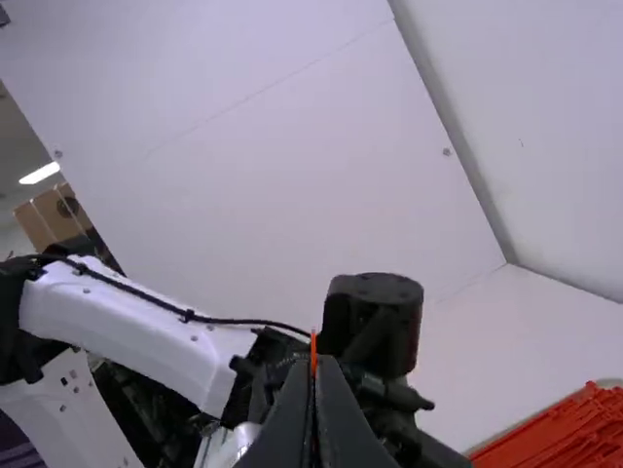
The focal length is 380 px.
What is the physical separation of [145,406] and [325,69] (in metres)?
1.82

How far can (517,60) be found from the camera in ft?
1.95

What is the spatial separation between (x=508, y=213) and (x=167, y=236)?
0.74 m

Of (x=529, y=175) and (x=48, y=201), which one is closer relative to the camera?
(x=529, y=175)

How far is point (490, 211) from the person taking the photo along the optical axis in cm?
88.3

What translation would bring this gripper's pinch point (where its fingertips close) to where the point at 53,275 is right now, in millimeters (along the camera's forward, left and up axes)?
(204, 206, 6)

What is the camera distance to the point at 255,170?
82.1cm

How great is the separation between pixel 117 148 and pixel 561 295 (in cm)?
91.8

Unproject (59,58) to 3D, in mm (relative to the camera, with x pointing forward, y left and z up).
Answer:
(762, 510, 362)

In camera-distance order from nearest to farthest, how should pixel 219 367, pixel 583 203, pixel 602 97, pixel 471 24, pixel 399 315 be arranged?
1. pixel 399 315
2. pixel 219 367
3. pixel 602 97
4. pixel 583 203
5. pixel 471 24

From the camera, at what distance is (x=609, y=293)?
0.64 metres

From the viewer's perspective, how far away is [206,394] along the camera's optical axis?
0.29 metres

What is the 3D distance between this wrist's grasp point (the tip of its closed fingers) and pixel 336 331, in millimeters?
173

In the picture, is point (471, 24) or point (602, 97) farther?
point (471, 24)

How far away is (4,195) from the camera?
329.5 centimetres

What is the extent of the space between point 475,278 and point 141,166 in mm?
790

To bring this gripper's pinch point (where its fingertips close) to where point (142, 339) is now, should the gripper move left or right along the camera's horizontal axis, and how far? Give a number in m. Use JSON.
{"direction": "left", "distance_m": 0.134}

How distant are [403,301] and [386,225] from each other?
623 millimetres

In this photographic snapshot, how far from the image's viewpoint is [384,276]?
294mm

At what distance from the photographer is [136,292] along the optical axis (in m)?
0.32

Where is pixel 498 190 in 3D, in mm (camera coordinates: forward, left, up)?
(831, -407, 105)

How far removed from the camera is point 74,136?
0.79 meters

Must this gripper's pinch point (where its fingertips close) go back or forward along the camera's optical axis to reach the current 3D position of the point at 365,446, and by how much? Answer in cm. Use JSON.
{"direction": "back", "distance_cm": 3.9}

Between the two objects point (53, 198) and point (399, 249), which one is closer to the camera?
point (399, 249)

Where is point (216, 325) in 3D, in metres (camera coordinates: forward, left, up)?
(0.316, 0.080, -0.072)

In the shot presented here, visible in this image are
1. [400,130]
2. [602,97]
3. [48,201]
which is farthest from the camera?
[48,201]

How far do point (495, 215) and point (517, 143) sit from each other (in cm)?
22.8
